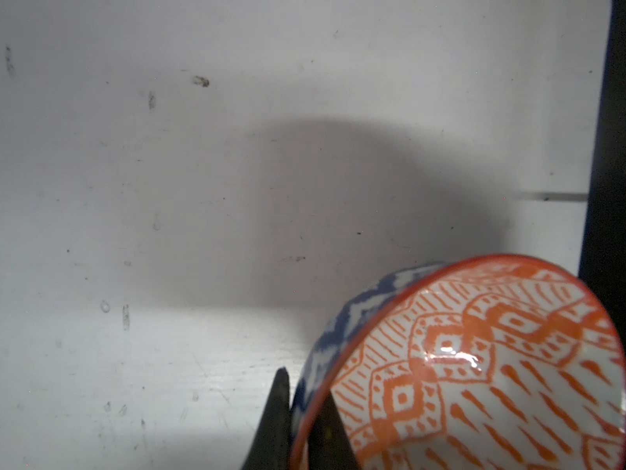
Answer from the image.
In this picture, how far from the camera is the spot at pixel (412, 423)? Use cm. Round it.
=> 12 centimeters
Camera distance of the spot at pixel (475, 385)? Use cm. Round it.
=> 12 centimeters
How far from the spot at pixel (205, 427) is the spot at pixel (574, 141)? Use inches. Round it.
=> 9 inches
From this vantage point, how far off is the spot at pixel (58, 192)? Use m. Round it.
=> 0.11 meters
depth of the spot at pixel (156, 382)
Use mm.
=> 127 millimeters
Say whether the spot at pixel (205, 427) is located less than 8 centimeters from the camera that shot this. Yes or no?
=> no
